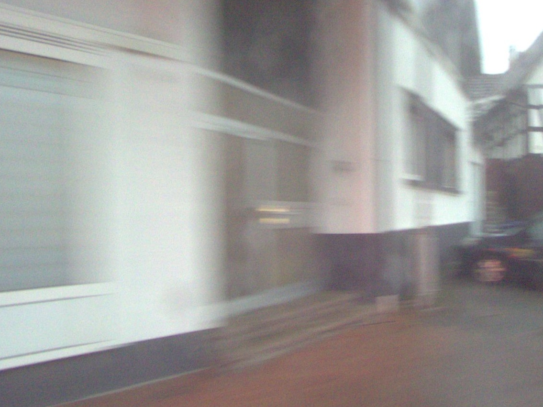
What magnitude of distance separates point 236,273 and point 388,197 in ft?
9.10

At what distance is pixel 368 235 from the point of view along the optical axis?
6.35 metres

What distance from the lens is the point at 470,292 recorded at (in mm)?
7482

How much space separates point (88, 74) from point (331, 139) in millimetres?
3526

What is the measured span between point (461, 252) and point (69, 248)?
6.99m

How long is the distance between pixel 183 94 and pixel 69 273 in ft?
5.68

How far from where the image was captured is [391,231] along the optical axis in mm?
6712

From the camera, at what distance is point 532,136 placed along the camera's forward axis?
54.0 feet

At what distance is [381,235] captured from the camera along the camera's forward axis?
6.34 m

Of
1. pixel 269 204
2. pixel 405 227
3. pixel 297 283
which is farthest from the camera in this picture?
pixel 405 227

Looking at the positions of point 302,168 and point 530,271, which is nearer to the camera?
point 302,168

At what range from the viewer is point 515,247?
806 cm

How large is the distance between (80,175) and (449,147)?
361 inches

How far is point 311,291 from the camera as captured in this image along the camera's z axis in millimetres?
6391

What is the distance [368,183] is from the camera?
6.39 m

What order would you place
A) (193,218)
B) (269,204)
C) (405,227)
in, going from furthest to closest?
(405,227), (269,204), (193,218)

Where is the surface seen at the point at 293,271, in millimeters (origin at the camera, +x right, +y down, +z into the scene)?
(306, 870, 6299)

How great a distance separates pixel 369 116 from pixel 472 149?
8.21 metres

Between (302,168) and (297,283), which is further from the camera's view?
(302,168)

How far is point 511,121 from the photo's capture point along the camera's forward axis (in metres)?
18.3

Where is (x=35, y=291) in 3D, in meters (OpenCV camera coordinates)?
(-1.68, 0.62, 3.68)

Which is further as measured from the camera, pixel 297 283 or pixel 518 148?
pixel 518 148

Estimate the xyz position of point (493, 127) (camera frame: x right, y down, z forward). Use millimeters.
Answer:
(10304, -3423, 20940)
